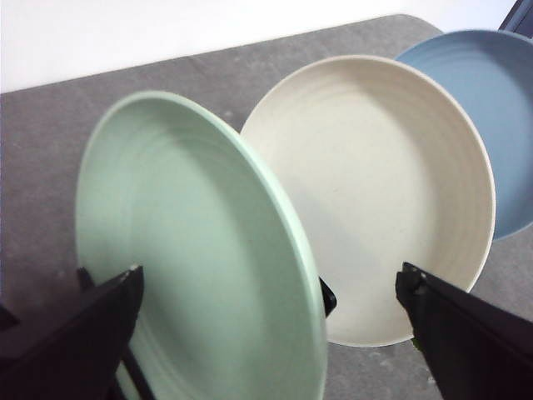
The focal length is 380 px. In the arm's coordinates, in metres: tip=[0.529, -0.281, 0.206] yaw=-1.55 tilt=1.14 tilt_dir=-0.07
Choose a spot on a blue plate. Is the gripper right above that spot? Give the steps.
Blue plate: pixel (484, 67)
Spot straight below the gripper: (244, 366)
Offset right in the picture ~ 0.200 m
Offset up in the picture ~ 0.255 m
Picture right, in the arm's axes = (cos(yaw), sin(yaw)) = (cos(-1.55), sin(-1.55)) = (0.021, -1.000)
Picture up, in the arm's axes = (-sin(yaw), cos(yaw)) = (1.000, 0.021)
Move = offset right * picture right + offset up * picture up = 0.200 * (0.021, -1.000) + 0.255 * (1.000, 0.021) = (0.259, -0.195) m
Target = tip + move = (0.529, -0.281) + (0.259, -0.195) = (0.788, -0.476) m
Length of the move = sqrt(0.259**2 + (-0.195)**2) = 0.324 m
Lined up (within 0.02 m)? 0.324 >= 0.02, so no
